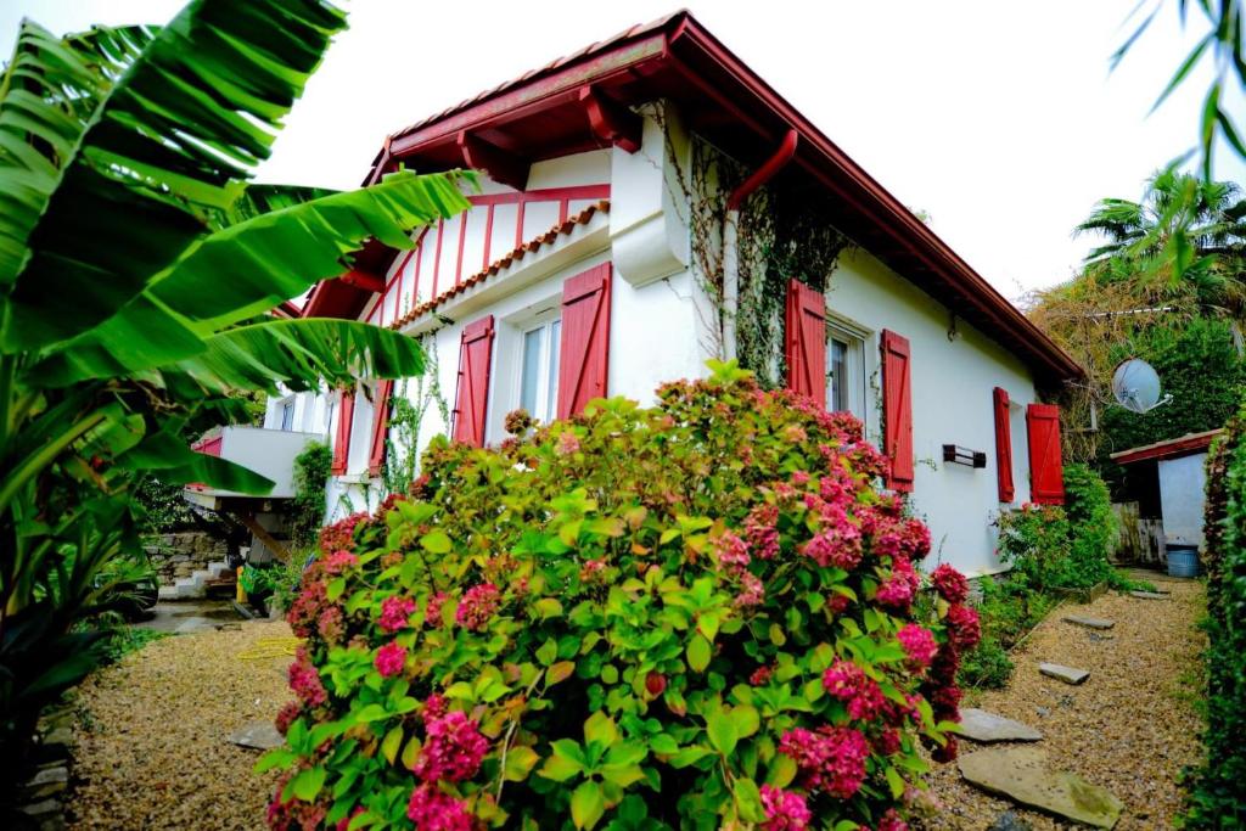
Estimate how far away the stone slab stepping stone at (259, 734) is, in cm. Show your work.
Edges: (229, 738), (282, 738)
True size ≈ 34.2 cm
Apparent size = 282 - 229 = 53 px
Focal length ≈ 590 px
Depth = focal length × true size / apparent size = 590 × 34.2 / 53 = 380.7 cm
